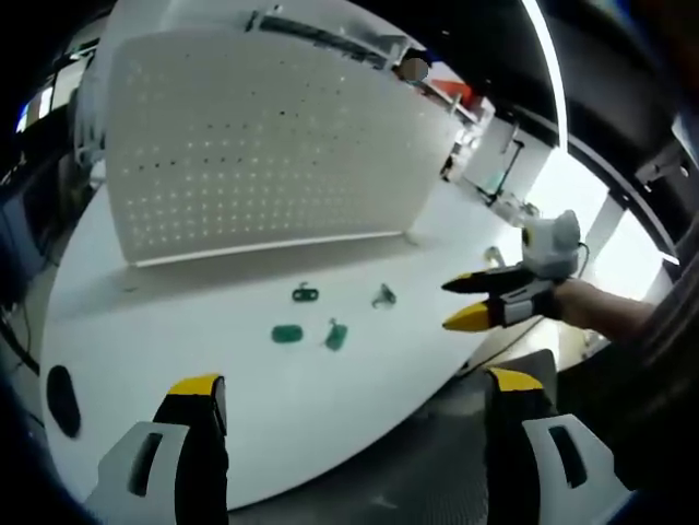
Q: Give me the depth of the surface at (230, 191). In mm, please. No need to be exact.
A: The surface at (230, 191) lies at roughly 318 mm from the camera.
Q: 100 mm: is the surface at (181, 261) farther than that from the camera?
A: yes
Q: Depth reading at the surface at (472, 261)? In mm, please. No need to be exact.
A: Along the camera's viewing axis, the surface at (472, 261) is 715 mm out.
